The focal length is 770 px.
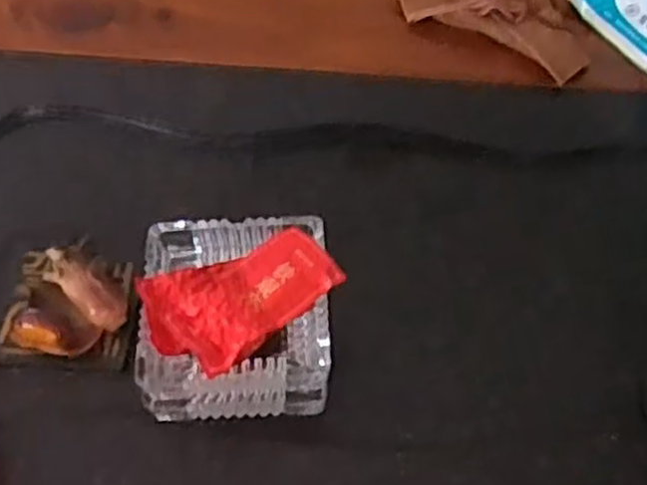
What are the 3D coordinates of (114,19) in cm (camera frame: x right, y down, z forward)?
(-19.5, -21.1, 75.0)

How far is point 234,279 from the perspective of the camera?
52.2 cm

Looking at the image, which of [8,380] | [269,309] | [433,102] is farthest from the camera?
[433,102]

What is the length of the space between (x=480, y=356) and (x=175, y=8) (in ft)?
1.47

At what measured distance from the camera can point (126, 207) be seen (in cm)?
64.9

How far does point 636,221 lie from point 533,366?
187mm

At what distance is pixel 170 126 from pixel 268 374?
0.871ft

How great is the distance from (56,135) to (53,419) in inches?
9.59

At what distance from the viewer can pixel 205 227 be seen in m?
0.56

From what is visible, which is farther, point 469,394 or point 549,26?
point 549,26

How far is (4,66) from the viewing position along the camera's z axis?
2.353 ft

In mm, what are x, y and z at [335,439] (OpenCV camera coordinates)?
(10, 137, 542)

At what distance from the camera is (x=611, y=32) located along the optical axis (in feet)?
2.34

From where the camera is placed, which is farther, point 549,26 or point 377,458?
point 549,26

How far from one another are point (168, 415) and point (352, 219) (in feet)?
0.66

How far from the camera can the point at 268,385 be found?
53.2 centimetres

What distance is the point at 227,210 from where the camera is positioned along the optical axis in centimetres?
65.1

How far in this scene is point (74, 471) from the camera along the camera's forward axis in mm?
535

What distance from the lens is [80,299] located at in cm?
56.6

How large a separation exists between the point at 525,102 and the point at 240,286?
33.4 centimetres

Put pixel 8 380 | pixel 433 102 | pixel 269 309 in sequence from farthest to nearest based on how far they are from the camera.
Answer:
pixel 433 102 > pixel 8 380 > pixel 269 309

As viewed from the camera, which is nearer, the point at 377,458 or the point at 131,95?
the point at 377,458

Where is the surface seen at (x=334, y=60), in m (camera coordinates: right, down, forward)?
(0.012, -0.172, 0.727)
